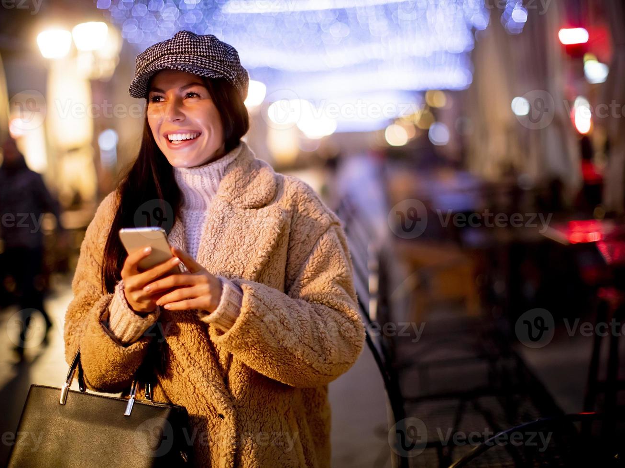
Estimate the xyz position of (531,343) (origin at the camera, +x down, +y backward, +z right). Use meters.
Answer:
(1.01, -5.12, 2.02)

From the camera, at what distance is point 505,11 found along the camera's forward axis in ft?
33.7

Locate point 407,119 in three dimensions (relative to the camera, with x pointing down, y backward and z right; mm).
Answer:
(-7865, -38111, 6501)

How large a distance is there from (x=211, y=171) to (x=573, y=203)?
632 cm

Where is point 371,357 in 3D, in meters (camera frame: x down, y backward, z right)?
(1.06, -4.75, 0.51)

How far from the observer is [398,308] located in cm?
643

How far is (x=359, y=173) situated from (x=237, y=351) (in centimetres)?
3057

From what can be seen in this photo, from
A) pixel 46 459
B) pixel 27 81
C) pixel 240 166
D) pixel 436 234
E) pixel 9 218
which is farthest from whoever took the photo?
pixel 27 81

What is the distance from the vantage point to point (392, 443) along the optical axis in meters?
2.08

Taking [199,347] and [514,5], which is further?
[514,5]

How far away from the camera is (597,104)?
524 centimetres

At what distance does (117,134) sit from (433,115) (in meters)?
26.0

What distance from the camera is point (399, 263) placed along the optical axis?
28.5 feet

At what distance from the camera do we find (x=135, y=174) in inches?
69.8

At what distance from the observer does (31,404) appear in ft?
4.94

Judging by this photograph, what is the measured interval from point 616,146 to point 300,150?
115ft

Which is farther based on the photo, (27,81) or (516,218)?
(27,81)

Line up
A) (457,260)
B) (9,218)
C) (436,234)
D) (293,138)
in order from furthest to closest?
(293,138)
(436,234)
(9,218)
(457,260)

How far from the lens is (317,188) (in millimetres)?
18172

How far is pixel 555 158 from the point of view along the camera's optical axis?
24.5 ft

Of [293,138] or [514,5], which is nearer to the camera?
[514,5]

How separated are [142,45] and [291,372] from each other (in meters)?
8.29

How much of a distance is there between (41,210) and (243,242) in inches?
201
